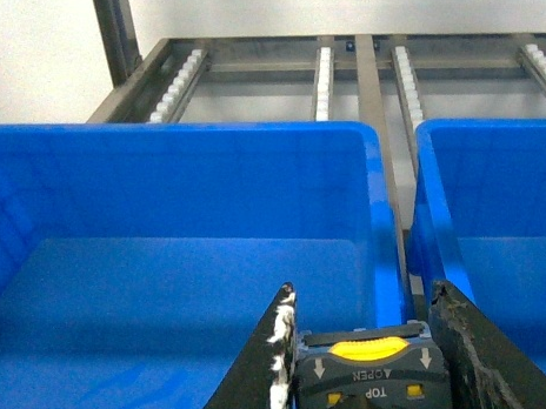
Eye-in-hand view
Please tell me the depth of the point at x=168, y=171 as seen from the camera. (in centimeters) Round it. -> The depth is 52 centimeters.
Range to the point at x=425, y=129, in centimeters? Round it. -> Maybe 45 centimeters.
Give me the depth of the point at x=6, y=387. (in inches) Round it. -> It's 18 inches away.
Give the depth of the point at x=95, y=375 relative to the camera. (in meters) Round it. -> About 0.47 meters from the camera.
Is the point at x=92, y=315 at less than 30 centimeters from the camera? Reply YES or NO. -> NO
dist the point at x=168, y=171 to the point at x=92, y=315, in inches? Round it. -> 7 inches or so.
